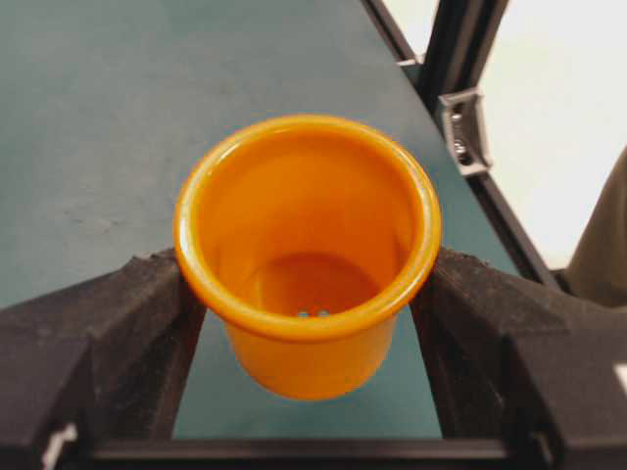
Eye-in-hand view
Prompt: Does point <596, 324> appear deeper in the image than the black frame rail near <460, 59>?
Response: No

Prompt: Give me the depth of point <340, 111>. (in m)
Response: 0.280

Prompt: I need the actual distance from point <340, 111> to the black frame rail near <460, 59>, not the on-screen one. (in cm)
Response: 5.7

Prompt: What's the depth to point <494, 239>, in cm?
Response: 24.7

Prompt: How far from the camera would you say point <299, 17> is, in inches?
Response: 12.4

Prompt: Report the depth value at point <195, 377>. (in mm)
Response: 214

